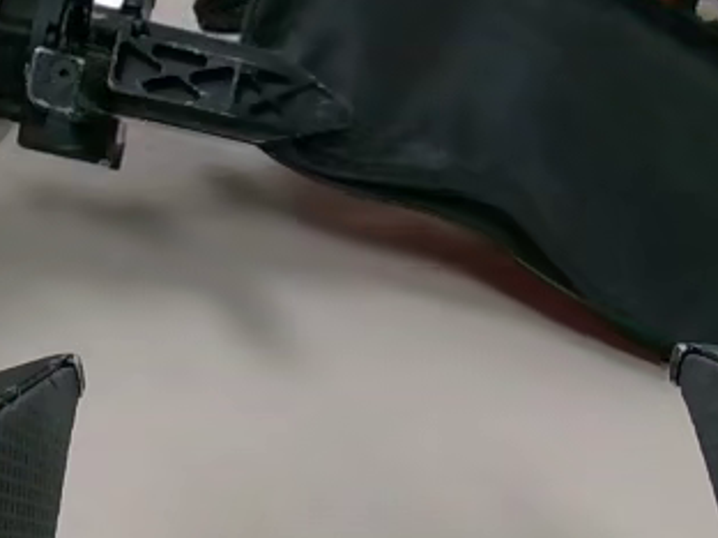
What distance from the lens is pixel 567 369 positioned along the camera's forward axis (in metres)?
0.297

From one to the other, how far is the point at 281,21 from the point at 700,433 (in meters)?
0.267

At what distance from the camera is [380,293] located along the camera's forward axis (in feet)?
1.045

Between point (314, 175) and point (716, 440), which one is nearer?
point (716, 440)

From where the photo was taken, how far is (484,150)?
331 mm

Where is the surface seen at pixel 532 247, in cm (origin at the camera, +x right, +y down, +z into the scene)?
(5.8, -0.7, 31.0)

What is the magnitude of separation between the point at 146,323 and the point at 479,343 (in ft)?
0.359

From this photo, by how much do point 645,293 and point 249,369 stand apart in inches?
5.41

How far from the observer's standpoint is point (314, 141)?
0.313 meters

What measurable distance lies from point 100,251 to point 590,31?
0.206 meters

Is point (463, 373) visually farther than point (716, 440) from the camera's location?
Yes

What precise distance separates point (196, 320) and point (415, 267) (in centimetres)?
8.6

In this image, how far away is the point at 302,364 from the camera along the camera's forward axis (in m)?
0.281

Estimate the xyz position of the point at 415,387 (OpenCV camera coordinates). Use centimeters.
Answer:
(1.7, 3.6, 27.8)

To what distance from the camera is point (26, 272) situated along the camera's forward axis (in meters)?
0.303

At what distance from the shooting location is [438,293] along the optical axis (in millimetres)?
323

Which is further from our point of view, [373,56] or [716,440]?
[373,56]

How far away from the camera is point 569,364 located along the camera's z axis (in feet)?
0.982

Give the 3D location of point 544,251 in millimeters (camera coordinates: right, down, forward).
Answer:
(61, -5, 308)

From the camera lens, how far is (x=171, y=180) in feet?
1.197
